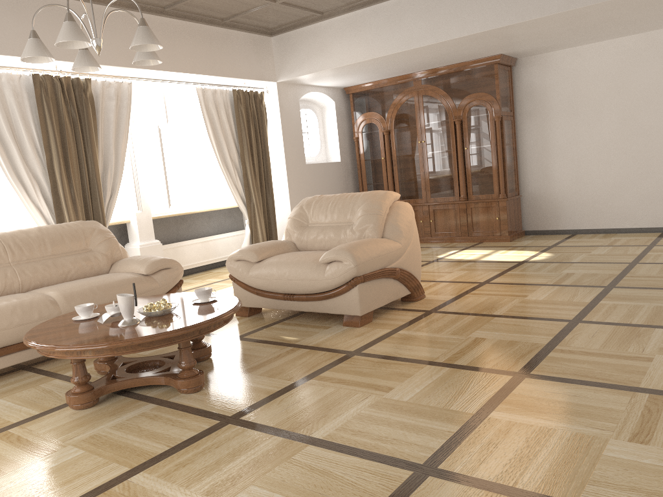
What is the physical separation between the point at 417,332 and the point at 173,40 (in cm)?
422

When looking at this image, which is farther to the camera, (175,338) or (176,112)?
(176,112)

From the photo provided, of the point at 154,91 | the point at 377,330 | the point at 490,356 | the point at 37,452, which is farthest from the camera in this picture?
the point at 154,91

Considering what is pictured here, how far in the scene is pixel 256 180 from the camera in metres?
7.09

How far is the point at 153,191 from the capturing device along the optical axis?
660 centimetres

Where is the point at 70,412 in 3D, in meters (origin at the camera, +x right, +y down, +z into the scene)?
(-1.33, 0.84, 2.92)

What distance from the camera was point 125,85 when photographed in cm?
577

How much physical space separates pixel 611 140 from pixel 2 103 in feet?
21.3

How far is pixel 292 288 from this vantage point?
4226 mm

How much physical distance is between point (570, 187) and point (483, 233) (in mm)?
1218

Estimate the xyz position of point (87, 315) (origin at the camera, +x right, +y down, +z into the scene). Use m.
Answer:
(-1.39, 0.38, 3.27)

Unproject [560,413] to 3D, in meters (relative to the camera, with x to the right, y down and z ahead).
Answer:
(0.93, 0.68, 2.34)

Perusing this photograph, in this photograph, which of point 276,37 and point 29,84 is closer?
point 29,84

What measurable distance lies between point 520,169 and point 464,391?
18.3 ft

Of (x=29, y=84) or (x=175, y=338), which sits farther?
(x=29, y=84)

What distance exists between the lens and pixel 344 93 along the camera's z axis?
8467mm

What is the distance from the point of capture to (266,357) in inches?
138

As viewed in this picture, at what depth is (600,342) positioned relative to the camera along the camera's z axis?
10.4 feet

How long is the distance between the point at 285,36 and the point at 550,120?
137 inches

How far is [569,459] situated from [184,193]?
6.24 metres

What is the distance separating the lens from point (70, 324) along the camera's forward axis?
317 cm

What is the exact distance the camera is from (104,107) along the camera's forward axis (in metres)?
5.62

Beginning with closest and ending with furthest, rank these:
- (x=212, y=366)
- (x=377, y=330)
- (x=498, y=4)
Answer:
(x=212, y=366)
(x=377, y=330)
(x=498, y=4)
